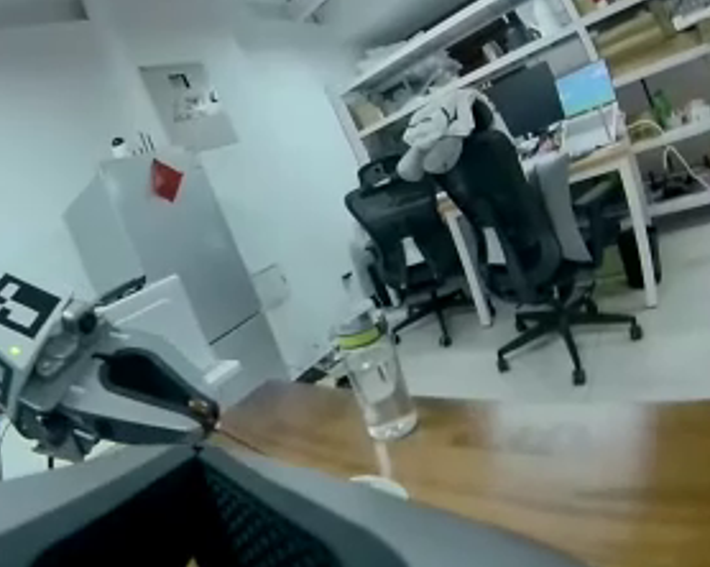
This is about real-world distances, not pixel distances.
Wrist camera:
The distance from the point at [238, 514] to the point at [105, 476] is 0.034 m.
From the lens, the point at [37, 517] is about 0.052 m away.
The distance between the camera and the point at [238, 514] comes out to 0.085 m.
The estimated depth of the point at [187, 412] from the camera is 0.234 m.
The point at [70, 323] appears at a camera distance of 0.222 m.
Comparing how far the point at [49, 402] and the point at [374, 535] are from the camera, the nearer is the point at [374, 535].
